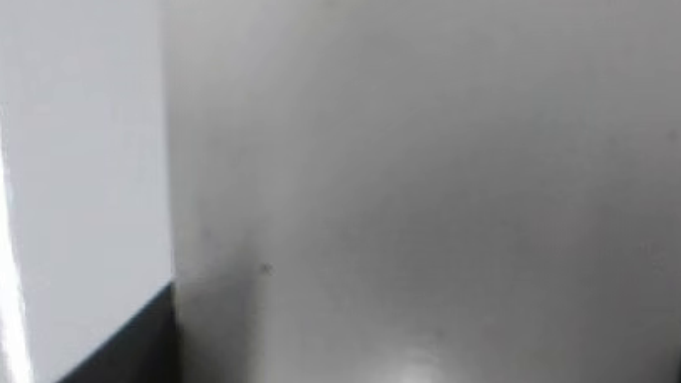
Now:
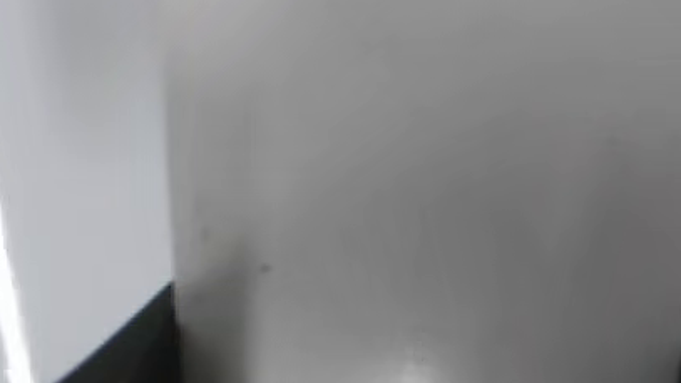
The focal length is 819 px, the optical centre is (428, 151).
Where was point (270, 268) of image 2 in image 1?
moved
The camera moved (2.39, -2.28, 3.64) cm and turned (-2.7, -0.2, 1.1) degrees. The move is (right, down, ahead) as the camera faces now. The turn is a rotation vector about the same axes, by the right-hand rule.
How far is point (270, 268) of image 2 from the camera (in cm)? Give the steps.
Match in image 1: it moved, so can't triangulate
Estimated depth ~ 9.4 cm
